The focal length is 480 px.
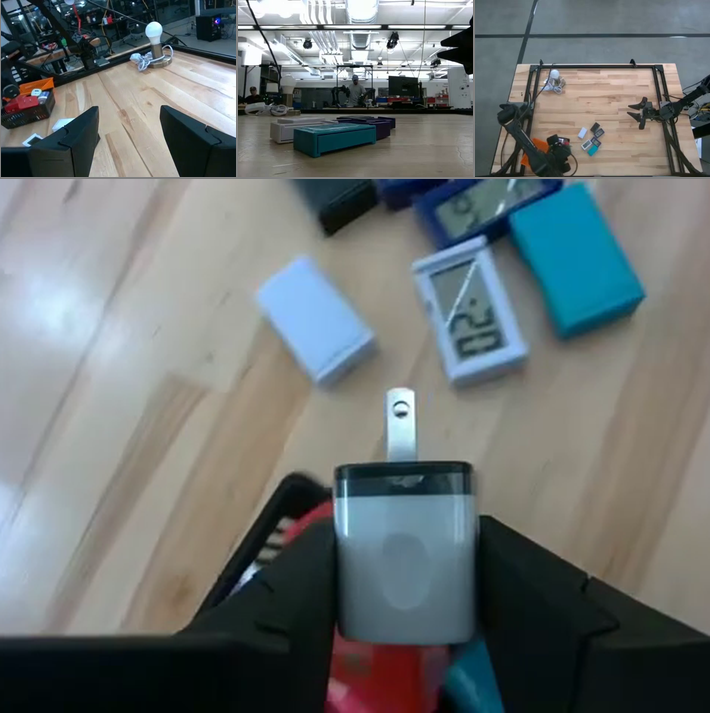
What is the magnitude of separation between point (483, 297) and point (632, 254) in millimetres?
71

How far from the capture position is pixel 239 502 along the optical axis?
241 mm

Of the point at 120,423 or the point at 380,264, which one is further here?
the point at 120,423

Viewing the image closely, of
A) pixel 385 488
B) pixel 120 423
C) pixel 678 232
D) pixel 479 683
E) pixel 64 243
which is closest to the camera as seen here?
pixel 385 488

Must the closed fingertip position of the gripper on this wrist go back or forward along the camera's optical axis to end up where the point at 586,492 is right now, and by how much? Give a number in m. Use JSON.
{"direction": "forward", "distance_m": 0.092}

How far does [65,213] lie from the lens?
31.1cm

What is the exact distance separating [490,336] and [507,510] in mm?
77

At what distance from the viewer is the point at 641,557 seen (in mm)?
191

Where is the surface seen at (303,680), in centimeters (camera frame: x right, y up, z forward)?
(-0.7, -3.3, 6.7)

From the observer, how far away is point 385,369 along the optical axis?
0.235m

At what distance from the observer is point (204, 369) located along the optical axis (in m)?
0.261

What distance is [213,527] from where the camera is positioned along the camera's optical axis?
0.242 m

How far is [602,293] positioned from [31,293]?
32.8 cm

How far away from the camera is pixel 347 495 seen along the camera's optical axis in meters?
0.092

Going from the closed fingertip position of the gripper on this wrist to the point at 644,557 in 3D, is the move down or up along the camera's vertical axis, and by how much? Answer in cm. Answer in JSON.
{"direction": "down", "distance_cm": 2.5}

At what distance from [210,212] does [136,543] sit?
0.192m

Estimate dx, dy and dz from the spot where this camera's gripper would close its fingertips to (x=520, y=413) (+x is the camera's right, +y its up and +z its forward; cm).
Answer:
(6.2, 3.4, 10.5)

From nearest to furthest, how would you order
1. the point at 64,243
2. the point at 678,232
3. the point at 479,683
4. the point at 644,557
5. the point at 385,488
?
1. the point at 385,488
2. the point at 479,683
3. the point at 644,557
4. the point at 678,232
5. the point at 64,243

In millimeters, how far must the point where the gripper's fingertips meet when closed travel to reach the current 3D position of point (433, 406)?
125

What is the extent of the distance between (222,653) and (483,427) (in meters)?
0.194

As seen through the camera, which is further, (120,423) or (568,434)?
(120,423)

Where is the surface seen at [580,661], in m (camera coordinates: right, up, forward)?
(0.029, -0.028, 0.060)

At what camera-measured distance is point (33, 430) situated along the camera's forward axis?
28.3 cm

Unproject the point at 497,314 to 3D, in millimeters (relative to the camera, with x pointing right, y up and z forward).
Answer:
(63, 58, 211)

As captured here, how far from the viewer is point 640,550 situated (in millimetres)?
191

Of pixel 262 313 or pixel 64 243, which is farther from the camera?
pixel 64 243

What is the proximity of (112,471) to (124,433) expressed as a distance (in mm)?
22
